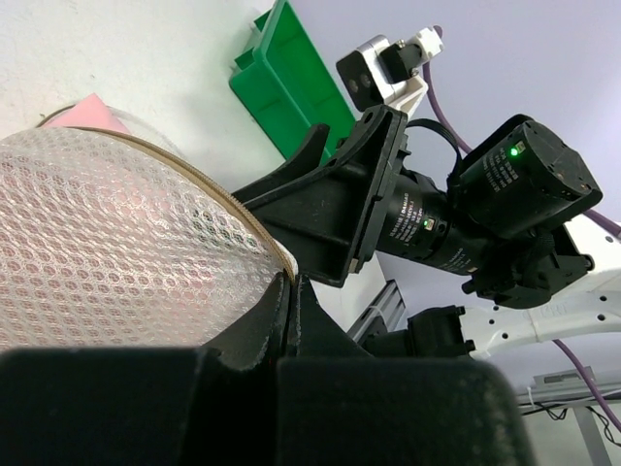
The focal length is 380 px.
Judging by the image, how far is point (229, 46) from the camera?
507mm

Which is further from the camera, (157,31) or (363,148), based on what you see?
(157,31)

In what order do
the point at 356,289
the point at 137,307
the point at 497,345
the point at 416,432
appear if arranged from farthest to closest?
the point at 356,289, the point at 497,345, the point at 137,307, the point at 416,432

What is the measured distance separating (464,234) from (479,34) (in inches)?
24.43

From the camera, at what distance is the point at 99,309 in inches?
5.14

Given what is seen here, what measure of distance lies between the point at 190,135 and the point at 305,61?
14.44 inches

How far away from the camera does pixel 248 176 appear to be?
0.444m

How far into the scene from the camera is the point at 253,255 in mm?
142

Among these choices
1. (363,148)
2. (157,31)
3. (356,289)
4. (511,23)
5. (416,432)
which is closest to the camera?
(416,432)

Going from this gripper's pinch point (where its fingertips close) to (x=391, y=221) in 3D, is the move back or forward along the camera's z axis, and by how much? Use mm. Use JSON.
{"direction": "forward", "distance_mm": 88}

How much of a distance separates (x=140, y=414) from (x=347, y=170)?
0.179 meters

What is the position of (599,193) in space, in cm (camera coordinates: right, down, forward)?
(17.0, -2.5, 22.0)

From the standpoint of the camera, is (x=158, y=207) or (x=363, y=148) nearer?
(x=158, y=207)

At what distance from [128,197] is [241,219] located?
0.039 metres

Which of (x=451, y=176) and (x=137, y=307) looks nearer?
(x=137, y=307)

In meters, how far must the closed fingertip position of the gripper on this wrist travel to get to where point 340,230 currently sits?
0.063

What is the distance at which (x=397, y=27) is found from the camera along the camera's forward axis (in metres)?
0.757

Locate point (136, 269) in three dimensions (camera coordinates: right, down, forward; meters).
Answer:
(-0.061, 0.012, 0.133)

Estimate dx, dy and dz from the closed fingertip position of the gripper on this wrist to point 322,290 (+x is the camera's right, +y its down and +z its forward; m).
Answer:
(0.024, 0.058, 0.371)

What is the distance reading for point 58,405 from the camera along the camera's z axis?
0.031 metres

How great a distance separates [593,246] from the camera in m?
0.300

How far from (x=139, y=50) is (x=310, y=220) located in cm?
26.7

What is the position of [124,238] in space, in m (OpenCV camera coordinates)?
(-0.064, 0.001, 0.131)

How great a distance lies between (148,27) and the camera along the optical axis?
369 millimetres

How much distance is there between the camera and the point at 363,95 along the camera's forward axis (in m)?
0.260

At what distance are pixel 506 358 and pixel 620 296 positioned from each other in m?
0.432

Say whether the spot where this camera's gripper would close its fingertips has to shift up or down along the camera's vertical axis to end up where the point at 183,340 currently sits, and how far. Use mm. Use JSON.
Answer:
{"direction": "down", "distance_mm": 21}
